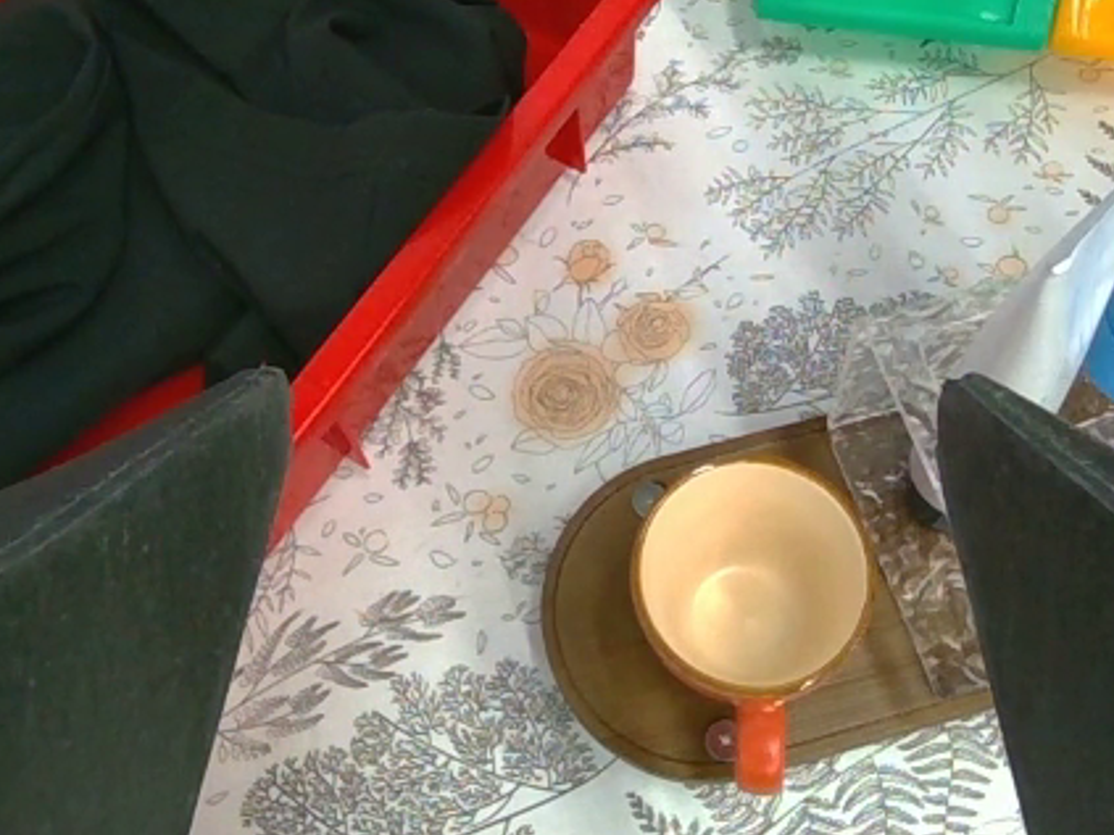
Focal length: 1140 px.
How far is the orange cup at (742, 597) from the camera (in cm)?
30.4
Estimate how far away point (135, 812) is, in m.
0.10
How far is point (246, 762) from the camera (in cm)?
35.2
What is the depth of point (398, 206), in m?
0.36
